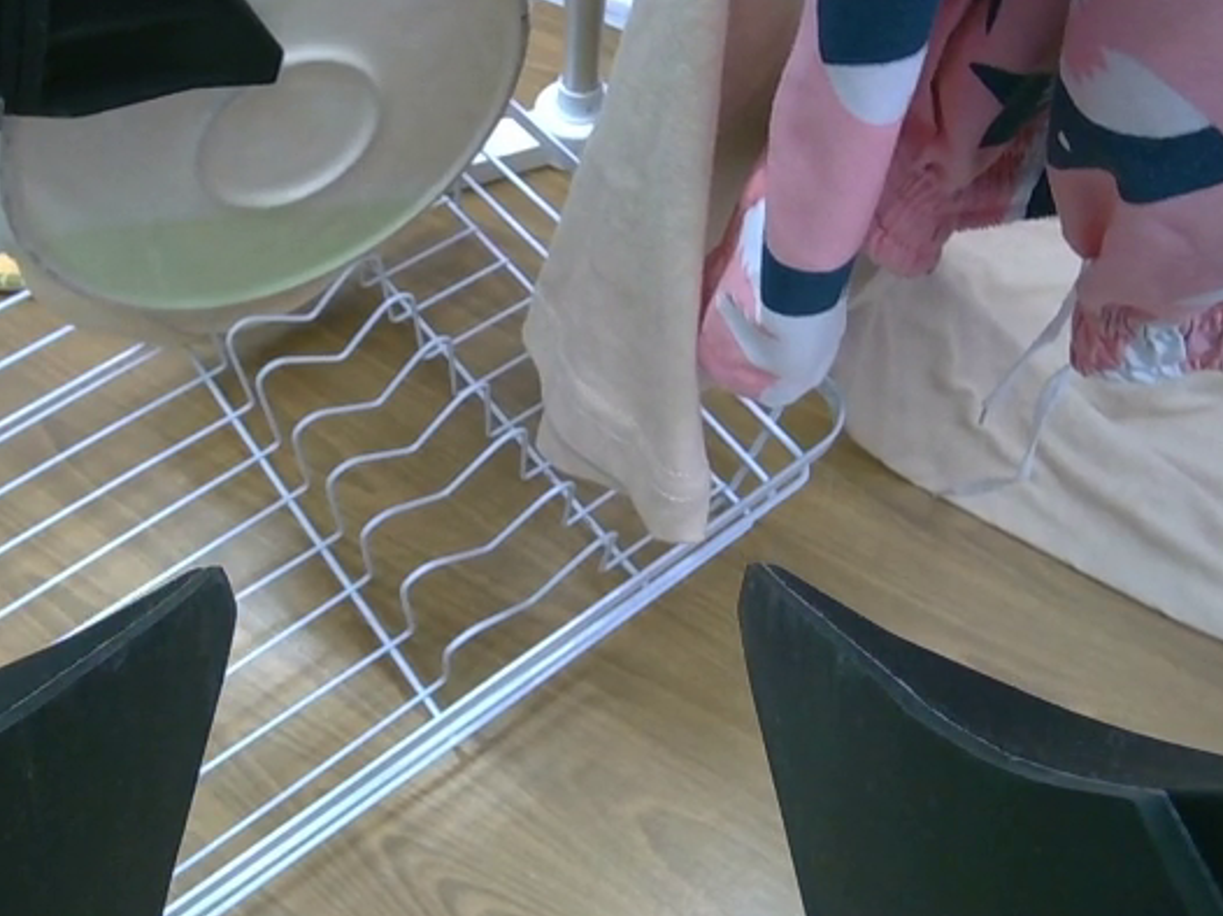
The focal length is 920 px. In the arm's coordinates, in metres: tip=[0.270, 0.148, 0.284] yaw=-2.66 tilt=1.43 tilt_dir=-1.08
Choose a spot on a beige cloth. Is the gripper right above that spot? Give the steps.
Beige cloth: at (1140, 496)
Spot straight below the gripper: (532, 856)
Gap right in the picture ≈ 0.299 m
Gap up in the picture ≈ 0.155 m
Picture right, in the arm's axes = (cos(yaw), sin(yaw)) = (cos(-2.66), sin(-2.66)) = (-0.886, -0.463)
Picture up, in the arm's axes = (-sin(yaw), cos(yaw)) = (0.463, -0.886)
Move = gap right * picture right + gap up * picture up = 0.299 * (-0.886, -0.463) + 0.155 * (0.463, -0.886) = (-0.193, -0.276) m
Goal = tip + move = (0.270, 0.148) + (-0.193, -0.276) = (0.077, -0.128) m
Length of the move = sqrt((-0.193)^2 + (-0.276)^2) = 0.337 m
Lined up (within 0.02 m)? 0.337 >= 0.02, so no
